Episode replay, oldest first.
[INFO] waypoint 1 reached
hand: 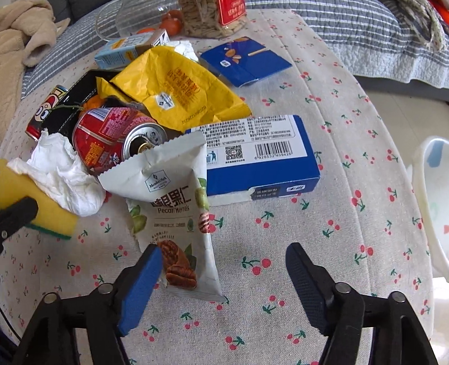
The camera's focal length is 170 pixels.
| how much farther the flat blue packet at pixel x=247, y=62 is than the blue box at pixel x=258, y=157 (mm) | 54 |
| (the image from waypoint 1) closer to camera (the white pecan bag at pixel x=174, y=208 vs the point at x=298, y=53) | white pecan bag at pixel x=174, y=208 |
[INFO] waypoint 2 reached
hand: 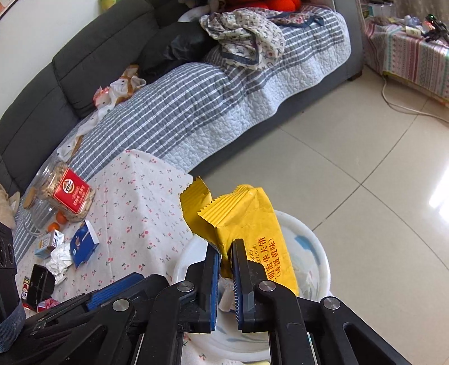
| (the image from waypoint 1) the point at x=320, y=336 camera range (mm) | 94 |
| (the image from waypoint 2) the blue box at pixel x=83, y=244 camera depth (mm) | 306 |
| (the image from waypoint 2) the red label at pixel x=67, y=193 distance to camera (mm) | 349 |
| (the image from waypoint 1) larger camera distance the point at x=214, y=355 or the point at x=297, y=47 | point at x=297, y=47 |
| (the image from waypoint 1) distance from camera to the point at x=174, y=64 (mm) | 155 |
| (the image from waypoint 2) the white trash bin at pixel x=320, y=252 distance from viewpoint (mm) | 196 |
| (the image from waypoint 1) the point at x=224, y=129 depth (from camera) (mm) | 139 |
